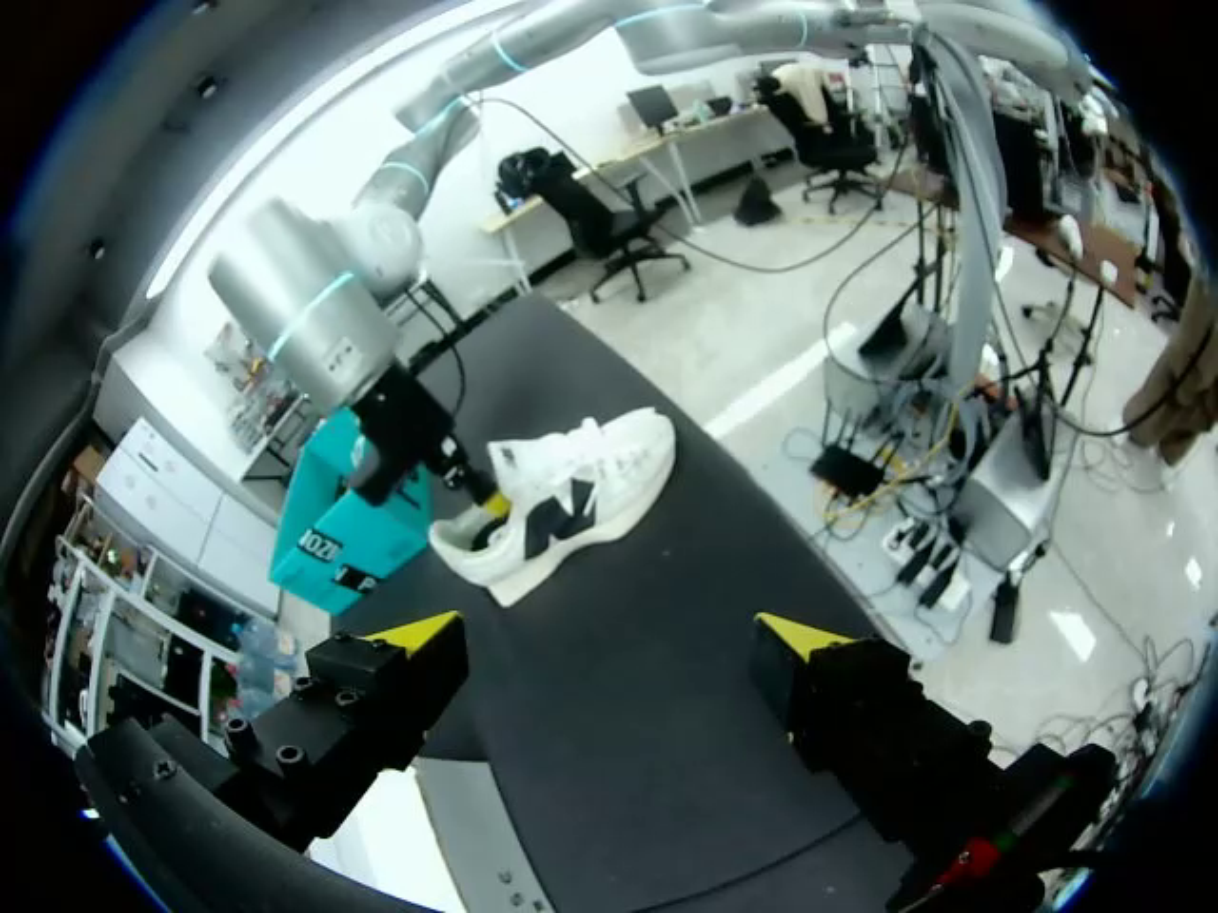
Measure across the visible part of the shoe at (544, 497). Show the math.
Real span ≈ 27.9 cm
Endpoints: (444, 559), (670, 421)
Span in the image = √((670 - 444)² + (559 - 421)²) = 265 px
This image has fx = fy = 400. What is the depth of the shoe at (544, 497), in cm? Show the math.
Distance = focal length · real span / span in the image = 400 · 27.9 / 265 = 42.1 cm
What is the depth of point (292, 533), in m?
0.574
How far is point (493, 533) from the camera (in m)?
0.435
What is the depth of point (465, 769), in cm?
29.2
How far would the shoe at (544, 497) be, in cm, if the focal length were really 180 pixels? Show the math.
Distance = focal length · real span / span in the image = 180 · 27.9 / 265 = 19.0 cm
